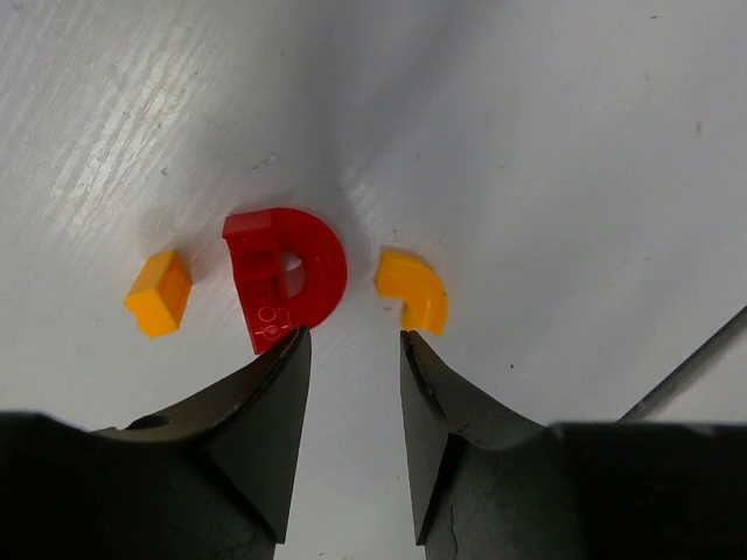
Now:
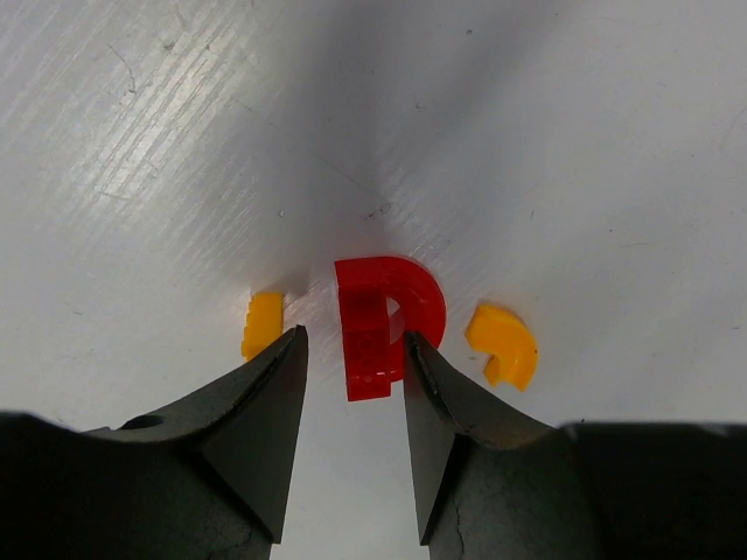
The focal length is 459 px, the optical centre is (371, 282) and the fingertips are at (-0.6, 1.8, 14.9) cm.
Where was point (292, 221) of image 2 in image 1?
[177, 178]
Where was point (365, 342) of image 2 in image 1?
[261, 292]
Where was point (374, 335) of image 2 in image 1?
[269, 285]
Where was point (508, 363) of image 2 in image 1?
[421, 309]
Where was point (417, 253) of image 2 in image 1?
[310, 203]
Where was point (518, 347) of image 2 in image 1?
[428, 291]
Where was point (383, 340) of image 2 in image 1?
[281, 289]
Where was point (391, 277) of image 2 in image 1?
[286, 228]
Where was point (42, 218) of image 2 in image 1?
out of view
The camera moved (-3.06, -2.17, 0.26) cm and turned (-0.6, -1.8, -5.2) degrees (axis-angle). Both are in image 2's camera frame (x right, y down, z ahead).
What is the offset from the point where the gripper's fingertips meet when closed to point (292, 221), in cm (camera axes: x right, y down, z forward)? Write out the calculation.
Same point in image 1: (177, 178)
Lens distortion: small
Without the rotation = (177, 178) rotated by (0.6, 1.8, 5.2) degrees = (204, 158)
Shift in x = 204 - 292 = -88 px
Pixels from centre = 204 - 371 = -167 px
Depth = (focal length · move right - pixels from centre · move ahead) / shift = (459 · (-3.06) - (-167) · 0.26) / (-88) = (-1404.54 - (-43.42)) / (-88) = -1361.12 / (-88) = 15.5 cm
Right of the camera = (x - centre x) · depth / focal length = (292 - 371) · 15.5 / 459 = -2.7 cm
Down from the camera = (y - centre y) · depth / focal length = (221 - 282) · 15.5 / 459 = -2.1 cm
Offset = (right, down, depth) - fingertips = (-2.7, -2.1, 15.5) - (-0.6, 1.8, 14.9) = (-2.1, -3.9, 0.6) cm
Would the fingertips close on that exact spot? no
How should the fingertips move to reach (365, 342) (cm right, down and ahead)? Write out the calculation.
Same point in image 1: (261, 292)
Lens distortion: small
Without the rotation = (261, 292) rotated by (0.6, 1.8, 5.2) degrees = (276, 278)
Shift in x = 276 - 365 = -89 px
Pixels from centre = 276 - 371 = -95 px
Depth = (focal length · move right - pixels from centre · move ahead) / shift = (459 · (-3.06) - (-95) · 0.26) / (-89) = (-1404.54 - (-24.7)) / (-89) = -1379.84 / (-89) = 15.5 cm
Right of the camera = (x - centre x) · depth / focal length = (365 - 371) · 15.5 / 459 = -0.2 cm
Down from the camera = (y - centre y) · depth / focal length = (342 - 282) · 15.5 / 459 = 2.0 cm
Offset = (right, down, depth) - fingertips = (-0.2, 2.0, 15.5) - (-0.6, 1.8, 14.9) = (0.4, 0.2, 0.6) cm
Would the fingertips close on that exact spot? yes
